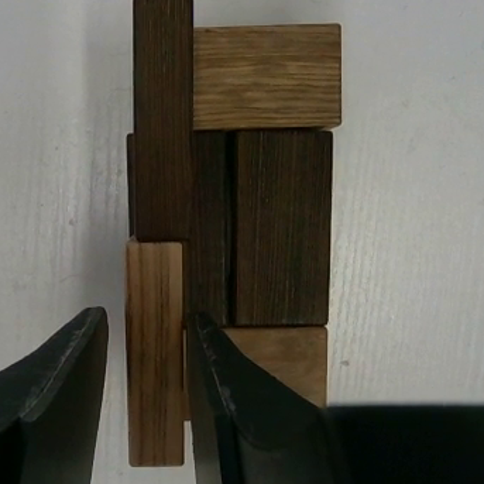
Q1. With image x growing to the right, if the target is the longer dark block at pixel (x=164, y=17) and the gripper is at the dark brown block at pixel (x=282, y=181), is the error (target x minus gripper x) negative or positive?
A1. negative

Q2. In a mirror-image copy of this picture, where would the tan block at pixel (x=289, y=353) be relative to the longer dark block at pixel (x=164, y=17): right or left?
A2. left

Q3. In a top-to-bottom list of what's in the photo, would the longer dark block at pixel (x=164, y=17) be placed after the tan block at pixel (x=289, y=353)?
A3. no

